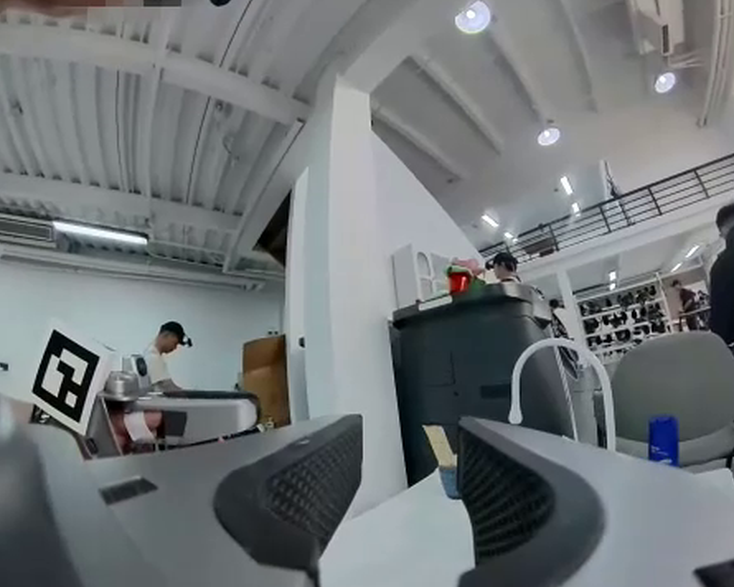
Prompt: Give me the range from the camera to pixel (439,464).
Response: roughly 0.51 metres

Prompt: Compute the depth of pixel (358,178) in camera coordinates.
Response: roughly 1.05 metres

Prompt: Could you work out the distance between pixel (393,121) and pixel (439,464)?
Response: roughly 5.91 metres

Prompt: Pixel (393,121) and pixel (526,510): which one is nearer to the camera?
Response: pixel (526,510)

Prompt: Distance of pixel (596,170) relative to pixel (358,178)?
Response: roughly 6.50 metres

